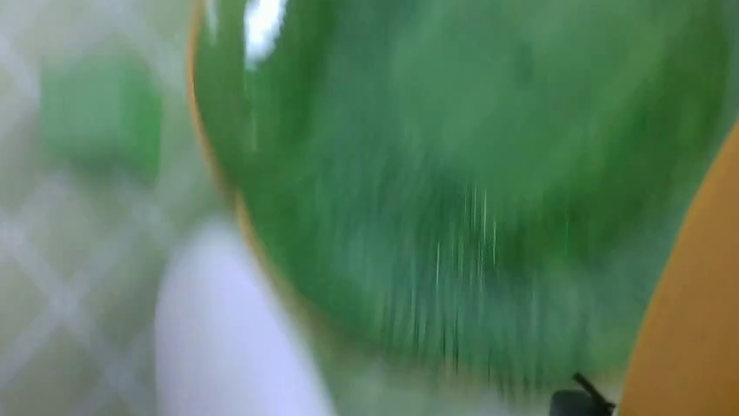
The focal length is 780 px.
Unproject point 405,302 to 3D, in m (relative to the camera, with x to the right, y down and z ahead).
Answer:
(0.012, 0.032, 0.266)

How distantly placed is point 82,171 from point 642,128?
21.0cm

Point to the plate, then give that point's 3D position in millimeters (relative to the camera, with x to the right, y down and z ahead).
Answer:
[462, 148], at (33, -21, 281)

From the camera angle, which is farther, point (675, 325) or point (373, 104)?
point (373, 104)

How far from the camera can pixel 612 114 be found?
0.274m

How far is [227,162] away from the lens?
27.4cm

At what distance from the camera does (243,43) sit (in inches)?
11.45

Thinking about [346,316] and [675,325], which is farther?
[346,316]

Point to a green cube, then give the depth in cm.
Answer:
(102,116), 28.3 cm

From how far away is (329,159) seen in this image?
0.942 ft

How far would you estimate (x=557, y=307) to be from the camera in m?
0.259

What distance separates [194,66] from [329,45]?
0.051 m

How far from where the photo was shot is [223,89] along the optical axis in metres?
0.283

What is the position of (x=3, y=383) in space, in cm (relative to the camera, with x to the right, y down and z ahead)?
(-13.3, 6.4, 29.4)

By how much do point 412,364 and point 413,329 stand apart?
1.2 centimetres

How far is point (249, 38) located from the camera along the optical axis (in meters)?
0.292

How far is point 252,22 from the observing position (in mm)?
292

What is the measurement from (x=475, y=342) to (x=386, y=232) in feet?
0.163
